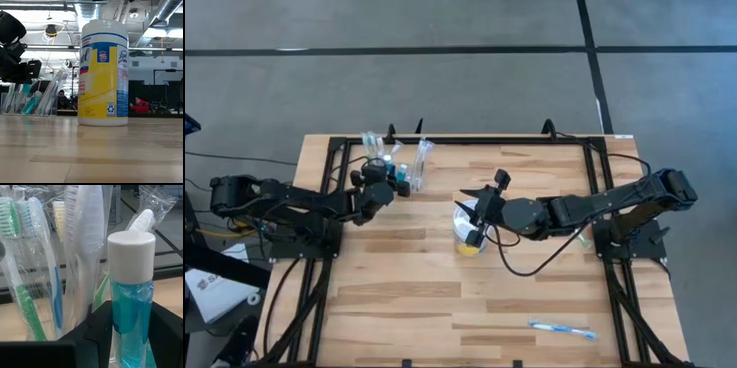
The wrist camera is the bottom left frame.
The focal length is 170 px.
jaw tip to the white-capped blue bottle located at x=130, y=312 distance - 0.03 metres
